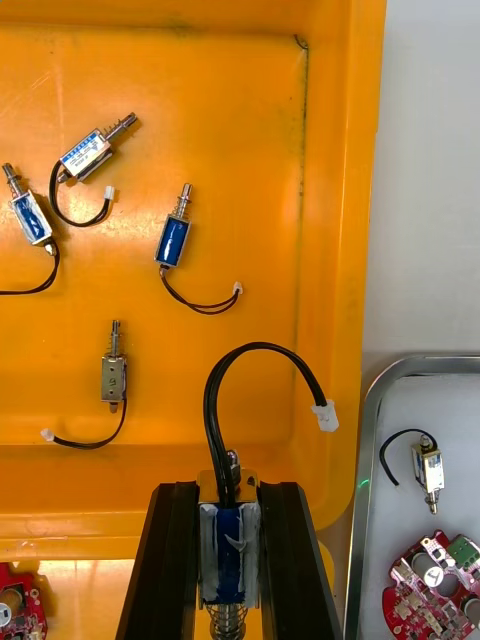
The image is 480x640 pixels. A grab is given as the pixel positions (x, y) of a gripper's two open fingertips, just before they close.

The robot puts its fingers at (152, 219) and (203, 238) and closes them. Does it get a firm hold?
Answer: Yes

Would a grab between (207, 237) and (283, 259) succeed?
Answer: No

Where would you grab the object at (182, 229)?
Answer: [[150, 216], [207, 235]]

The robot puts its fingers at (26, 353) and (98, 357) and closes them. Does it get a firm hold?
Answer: No

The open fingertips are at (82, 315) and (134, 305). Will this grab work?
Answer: No

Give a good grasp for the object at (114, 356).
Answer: [[88, 366], [144, 369]]

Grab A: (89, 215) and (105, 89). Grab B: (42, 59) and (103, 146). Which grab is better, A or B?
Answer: A

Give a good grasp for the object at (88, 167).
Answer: [[83, 122], [124, 168]]

